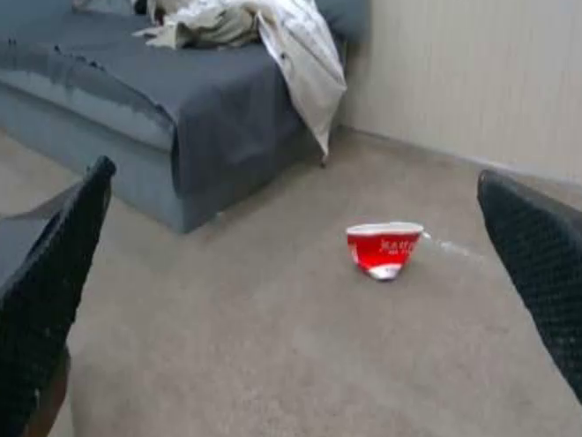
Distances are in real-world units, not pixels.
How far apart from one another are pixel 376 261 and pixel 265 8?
2.075 feet

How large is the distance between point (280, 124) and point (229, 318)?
483 millimetres

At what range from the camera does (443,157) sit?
4.533 feet

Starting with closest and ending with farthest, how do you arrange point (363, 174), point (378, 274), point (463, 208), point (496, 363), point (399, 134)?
point (496, 363) < point (378, 274) < point (463, 208) < point (363, 174) < point (399, 134)

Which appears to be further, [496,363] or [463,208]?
[463,208]

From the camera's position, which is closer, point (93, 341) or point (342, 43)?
point (93, 341)

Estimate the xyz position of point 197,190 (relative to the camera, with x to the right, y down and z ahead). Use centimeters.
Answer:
(-22.6, -5.1, 103.4)

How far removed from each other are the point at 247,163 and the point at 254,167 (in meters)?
0.039

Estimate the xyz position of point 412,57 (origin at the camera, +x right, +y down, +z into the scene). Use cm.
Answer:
(38.1, -37.9, 136.7)

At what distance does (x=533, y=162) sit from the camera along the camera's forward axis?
1263 mm

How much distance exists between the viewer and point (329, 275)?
939mm

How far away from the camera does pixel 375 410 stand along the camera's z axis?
67.6 cm

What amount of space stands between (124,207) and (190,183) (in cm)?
31.8

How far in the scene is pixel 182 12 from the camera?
1.412m

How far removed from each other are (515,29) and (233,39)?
30.52 inches

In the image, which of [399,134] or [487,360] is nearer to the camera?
[487,360]

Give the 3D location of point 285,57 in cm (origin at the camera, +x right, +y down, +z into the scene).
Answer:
(-1.6, -32.1, 114.1)

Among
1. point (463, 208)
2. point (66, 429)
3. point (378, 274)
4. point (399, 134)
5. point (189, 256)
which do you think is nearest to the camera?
point (66, 429)

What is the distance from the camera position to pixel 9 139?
160.4 centimetres

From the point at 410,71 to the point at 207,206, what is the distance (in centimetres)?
73.7

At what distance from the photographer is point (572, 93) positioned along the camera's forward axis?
1158mm

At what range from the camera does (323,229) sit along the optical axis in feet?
3.550

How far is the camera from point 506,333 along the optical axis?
802mm
